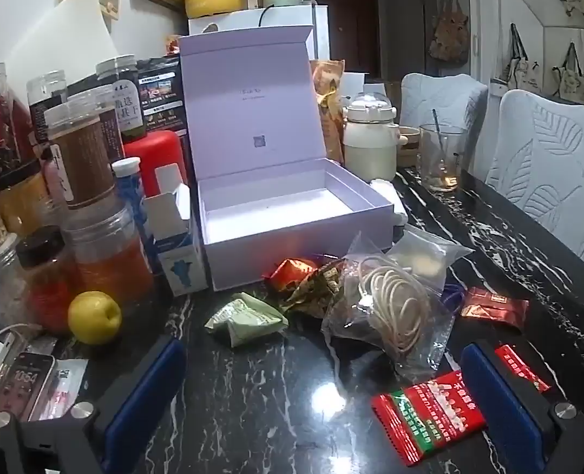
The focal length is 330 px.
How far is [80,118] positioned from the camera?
0.837 feet

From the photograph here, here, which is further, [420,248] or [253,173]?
[253,173]

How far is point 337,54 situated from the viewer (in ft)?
11.766

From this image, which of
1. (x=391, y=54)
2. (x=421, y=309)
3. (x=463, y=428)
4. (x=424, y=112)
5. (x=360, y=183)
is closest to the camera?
(x=463, y=428)

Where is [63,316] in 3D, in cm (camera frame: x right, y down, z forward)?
(-24.8, 8.3, 29.0)

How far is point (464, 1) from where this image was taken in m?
1.643

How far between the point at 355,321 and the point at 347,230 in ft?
0.542

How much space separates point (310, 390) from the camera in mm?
236

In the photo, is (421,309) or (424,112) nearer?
(421,309)

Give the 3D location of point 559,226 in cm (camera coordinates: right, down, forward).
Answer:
(44.5, -2.0, 42.4)

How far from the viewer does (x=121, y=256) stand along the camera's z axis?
30.7 cm

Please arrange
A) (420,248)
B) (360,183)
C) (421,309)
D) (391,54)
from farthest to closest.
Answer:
(391,54)
(360,183)
(420,248)
(421,309)

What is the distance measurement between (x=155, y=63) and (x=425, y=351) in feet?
1.817

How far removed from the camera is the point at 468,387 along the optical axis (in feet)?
0.312

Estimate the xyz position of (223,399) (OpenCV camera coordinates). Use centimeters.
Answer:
(-5.6, 12.6, 23.5)

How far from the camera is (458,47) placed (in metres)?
1.839

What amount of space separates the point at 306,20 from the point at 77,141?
3.487 ft

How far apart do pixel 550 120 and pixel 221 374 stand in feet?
2.178

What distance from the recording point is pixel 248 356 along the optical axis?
27.2cm

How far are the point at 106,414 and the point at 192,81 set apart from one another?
1.766ft

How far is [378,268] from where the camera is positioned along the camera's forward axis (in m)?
0.251

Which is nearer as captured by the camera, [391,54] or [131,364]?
[131,364]

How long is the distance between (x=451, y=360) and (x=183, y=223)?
0.916 feet
